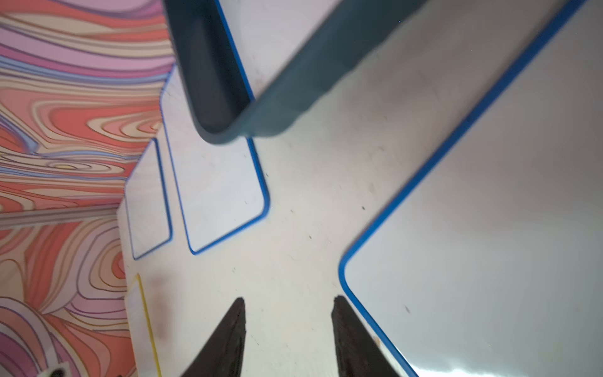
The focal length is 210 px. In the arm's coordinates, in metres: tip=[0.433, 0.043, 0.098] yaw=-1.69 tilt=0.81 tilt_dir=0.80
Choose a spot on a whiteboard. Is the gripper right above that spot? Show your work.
Whiteboard: at (472, 276)
Spot straight below the gripper: (367, 257)
Offset right in the image ≈ 0.063 m
Offset up in the image ≈ 0.003 m
Image right, in the arm's axes = (cos(yaw), sin(yaw)) = (cos(-1.69), sin(-1.69)) = (-0.119, -0.993)
Image up, in the arm's axes = (-sin(yaw), cos(yaw)) = (0.993, -0.119)
Move = offset right * image right + offset up * image up = 0.063 * (-0.119, -0.993) + 0.003 * (0.993, -0.119) = (-0.005, -0.063) m
New position = tip + move = (0.433, 0.043) + (-0.005, -0.063) = (0.428, -0.020) m
Distance to move = sqrt((-0.005)^2 + (-0.063)^2) = 0.063 m
Lined up (within 0.02 m)? 0.063 >= 0.02, so no
